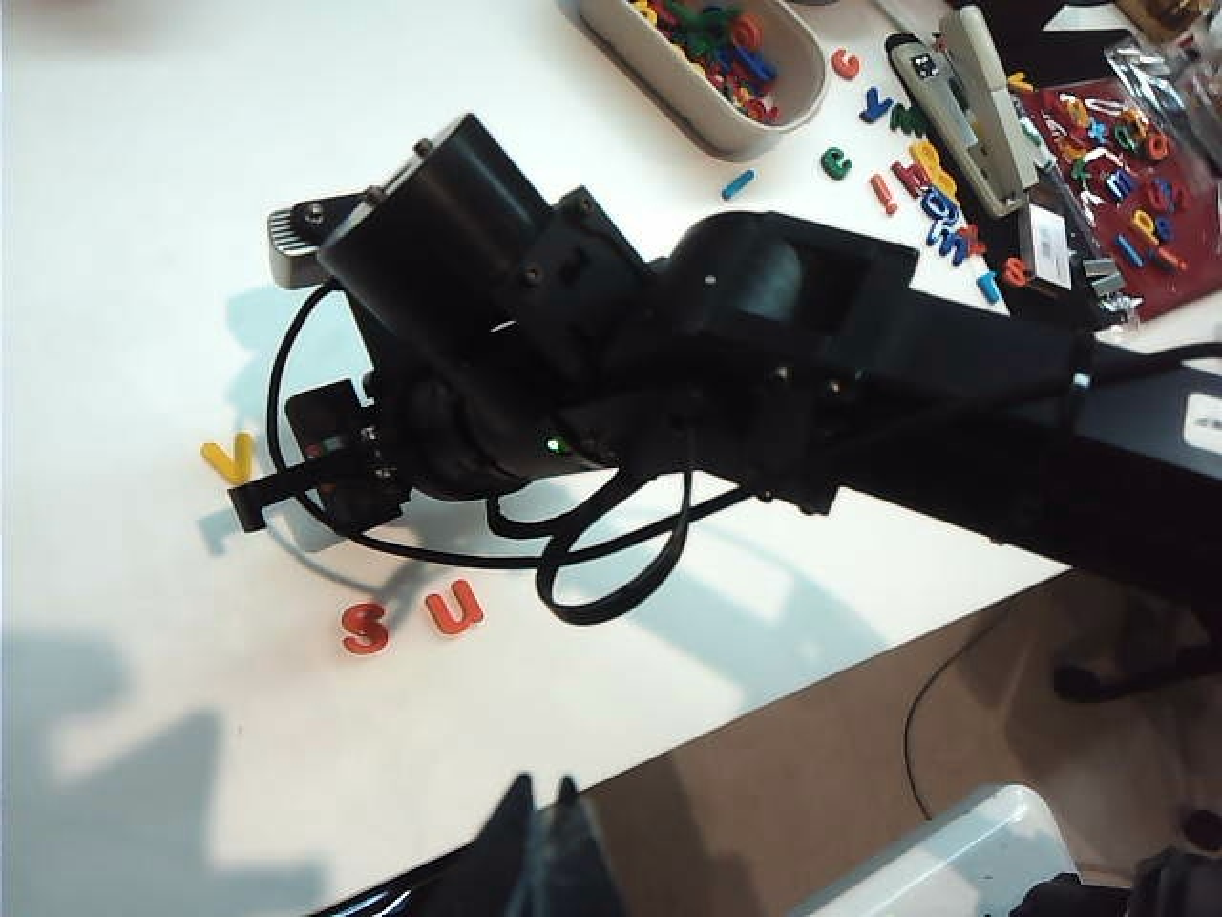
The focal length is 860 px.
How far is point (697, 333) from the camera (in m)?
0.214
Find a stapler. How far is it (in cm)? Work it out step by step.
Location: (957, 77)
Edge pixels: (938, 40), (1009, 211)
Apparent size = sqrt((1009 - 938)**2 + (211 - 40)**2) = 185 px
Real size ~ 15.4 cm
Depth = focal length * real size / apparent size = 860 * 15.4 / 185 = 71.6 cm
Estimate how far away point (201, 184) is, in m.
0.447
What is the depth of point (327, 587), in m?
0.413
